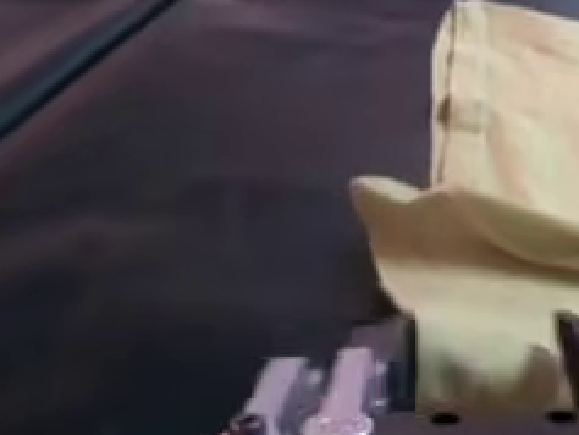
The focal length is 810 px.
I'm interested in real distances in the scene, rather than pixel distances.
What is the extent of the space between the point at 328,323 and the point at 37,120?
0.596 feet

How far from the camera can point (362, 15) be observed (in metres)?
0.491

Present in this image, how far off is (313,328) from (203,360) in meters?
0.035

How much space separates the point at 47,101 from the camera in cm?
40.7

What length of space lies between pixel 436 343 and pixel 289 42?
9.51 inches

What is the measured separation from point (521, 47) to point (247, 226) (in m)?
0.229

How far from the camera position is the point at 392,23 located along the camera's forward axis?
0.480 metres

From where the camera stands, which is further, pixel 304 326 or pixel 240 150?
pixel 240 150

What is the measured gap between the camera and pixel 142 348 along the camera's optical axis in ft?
0.857

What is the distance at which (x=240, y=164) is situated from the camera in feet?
1.143

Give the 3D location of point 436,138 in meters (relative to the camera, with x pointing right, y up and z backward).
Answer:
(0.067, 0.036, -0.364)

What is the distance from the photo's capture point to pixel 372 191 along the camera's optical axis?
291 mm

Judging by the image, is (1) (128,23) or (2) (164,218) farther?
(1) (128,23)

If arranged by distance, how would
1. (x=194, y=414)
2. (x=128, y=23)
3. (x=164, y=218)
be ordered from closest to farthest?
(x=194, y=414), (x=164, y=218), (x=128, y=23)

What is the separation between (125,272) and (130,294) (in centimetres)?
1.2

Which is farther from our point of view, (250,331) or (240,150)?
(240,150)

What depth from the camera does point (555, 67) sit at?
0.431 meters

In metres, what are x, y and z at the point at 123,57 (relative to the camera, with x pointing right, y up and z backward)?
(-0.083, 0.083, -0.435)

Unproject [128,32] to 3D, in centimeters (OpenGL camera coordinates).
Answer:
(-8.7, 10.3, -46.7)

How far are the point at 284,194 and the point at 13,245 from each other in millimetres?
98

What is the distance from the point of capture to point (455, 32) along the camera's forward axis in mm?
459

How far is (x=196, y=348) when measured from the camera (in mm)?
260

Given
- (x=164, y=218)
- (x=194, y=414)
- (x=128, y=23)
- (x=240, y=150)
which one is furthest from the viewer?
(x=128, y=23)
